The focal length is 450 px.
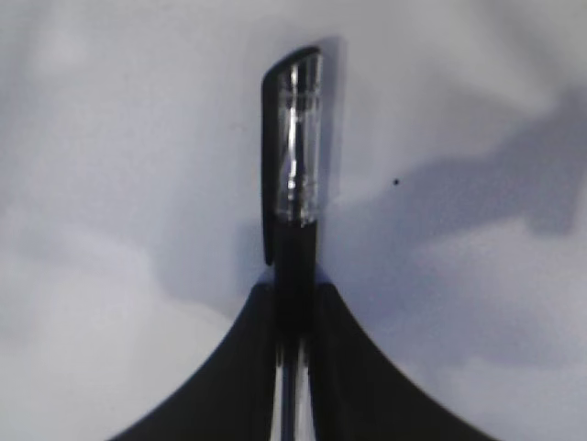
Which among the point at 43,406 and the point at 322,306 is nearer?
the point at 322,306

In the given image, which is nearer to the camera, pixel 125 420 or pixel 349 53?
pixel 349 53

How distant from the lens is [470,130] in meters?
0.10

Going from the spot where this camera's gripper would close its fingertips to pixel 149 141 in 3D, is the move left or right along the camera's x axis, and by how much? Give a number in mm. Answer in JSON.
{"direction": "left", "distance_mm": 33}

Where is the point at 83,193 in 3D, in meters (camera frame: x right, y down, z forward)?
(-0.052, -0.002, 0.112)

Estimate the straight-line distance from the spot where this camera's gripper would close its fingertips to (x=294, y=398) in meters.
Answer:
0.03

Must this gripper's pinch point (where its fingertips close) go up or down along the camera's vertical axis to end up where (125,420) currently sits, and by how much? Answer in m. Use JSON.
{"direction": "down", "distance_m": 0.041}

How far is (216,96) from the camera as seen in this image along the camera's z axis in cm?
10.1

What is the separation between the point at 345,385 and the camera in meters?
0.07

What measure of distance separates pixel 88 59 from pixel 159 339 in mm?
75

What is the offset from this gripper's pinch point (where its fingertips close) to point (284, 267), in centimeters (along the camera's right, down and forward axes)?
(-0.1, -1.0, -1.4)

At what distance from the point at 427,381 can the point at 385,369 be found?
5.6 cm

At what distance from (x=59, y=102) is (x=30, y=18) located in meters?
0.02

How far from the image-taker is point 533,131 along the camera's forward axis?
100 mm

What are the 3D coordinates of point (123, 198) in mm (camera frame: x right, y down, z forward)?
(-42, -1, 112)

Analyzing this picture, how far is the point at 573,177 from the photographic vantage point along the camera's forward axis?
0.10 meters

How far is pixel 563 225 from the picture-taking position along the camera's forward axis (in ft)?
0.35

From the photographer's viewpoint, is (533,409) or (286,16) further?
(533,409)

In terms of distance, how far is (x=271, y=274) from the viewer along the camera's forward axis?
0.383 ft

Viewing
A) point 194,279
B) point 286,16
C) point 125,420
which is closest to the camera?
point 286,16

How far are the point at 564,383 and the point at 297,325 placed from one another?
76 mm

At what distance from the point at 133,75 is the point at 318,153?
4.5 centimetres

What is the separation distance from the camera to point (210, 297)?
0.395ft

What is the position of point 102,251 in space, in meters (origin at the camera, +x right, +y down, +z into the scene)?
(-0.050, 0.013, 0.118)

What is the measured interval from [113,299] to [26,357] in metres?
0.04

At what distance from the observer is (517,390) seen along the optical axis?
0.12 metres

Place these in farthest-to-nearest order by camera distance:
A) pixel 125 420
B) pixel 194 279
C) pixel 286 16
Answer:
pixel 125 420, pixel 194 279, pixel 286 16
